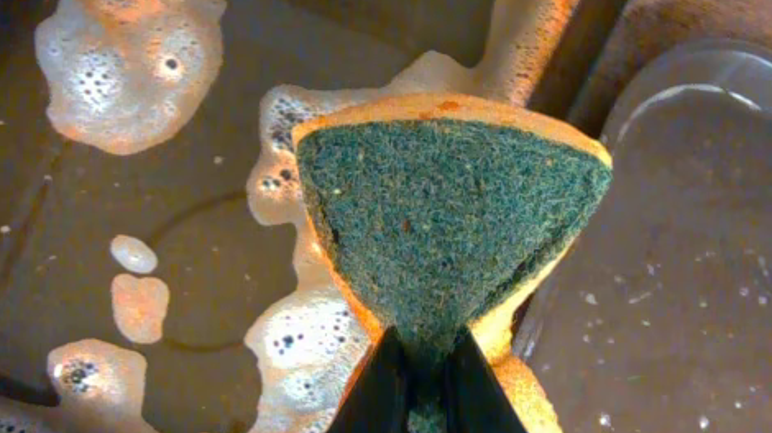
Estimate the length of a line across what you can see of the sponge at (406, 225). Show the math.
Physical size ≈ 4.4 cm
Opposite edges: (296, 153), (510, 294)
Size in the image = √((510 − 296)² + (294 − 153)²) = 256 px
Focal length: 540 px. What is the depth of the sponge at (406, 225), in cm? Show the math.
Distance = focal length × physical size / size in the image = 540 × 4.4 / 256 = 9.3 cm
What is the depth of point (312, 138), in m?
0.093
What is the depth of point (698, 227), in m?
0.199
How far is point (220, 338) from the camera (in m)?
0.172
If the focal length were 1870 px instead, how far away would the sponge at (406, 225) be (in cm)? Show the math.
Distance = focal length × physical size / size in the image = 1870 × 4.4 / 256 = 32.1 cm
